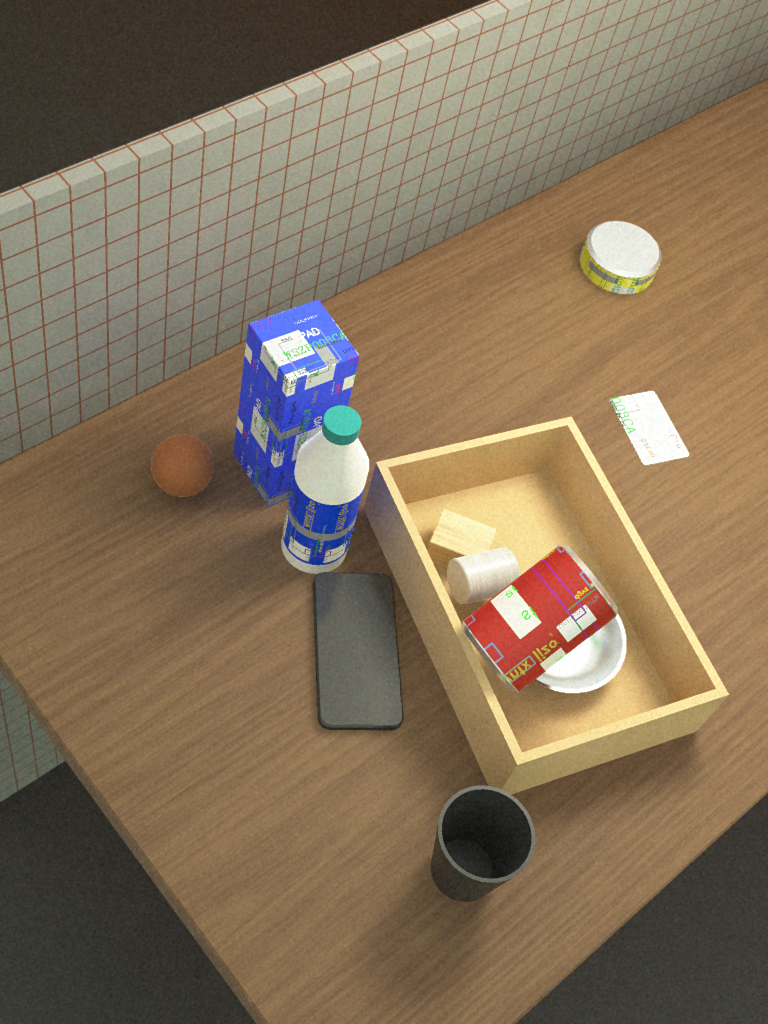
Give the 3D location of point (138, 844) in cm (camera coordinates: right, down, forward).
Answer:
(-19.0, 25.7, 100.1)

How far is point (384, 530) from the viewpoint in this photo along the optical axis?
116.9 centimetres

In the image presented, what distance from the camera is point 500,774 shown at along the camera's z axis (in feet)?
3.429

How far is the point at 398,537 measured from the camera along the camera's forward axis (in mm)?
1139

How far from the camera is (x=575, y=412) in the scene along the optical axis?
1.318 m

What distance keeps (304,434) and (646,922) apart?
119.4cm

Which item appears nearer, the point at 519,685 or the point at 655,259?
the point at 519,685

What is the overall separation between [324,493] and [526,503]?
0.855 ft

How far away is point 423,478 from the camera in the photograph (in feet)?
3.897

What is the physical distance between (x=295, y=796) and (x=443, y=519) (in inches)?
11.31

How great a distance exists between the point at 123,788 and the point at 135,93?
84.36 inches

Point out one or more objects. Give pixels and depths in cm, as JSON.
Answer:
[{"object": "ball", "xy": [182, 465], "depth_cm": 114.0}, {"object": "cup", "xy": [480, 842], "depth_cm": 103.8}]

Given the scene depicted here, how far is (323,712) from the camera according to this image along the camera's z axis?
107.9 cm

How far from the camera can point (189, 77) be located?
9.420ft

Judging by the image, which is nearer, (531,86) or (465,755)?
(465,755)

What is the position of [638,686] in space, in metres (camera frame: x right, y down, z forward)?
(0.226, 0.155, 1.149)

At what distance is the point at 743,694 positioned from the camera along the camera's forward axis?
1.165 meters

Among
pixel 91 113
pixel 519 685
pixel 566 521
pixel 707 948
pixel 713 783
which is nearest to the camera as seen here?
pixel 519 685
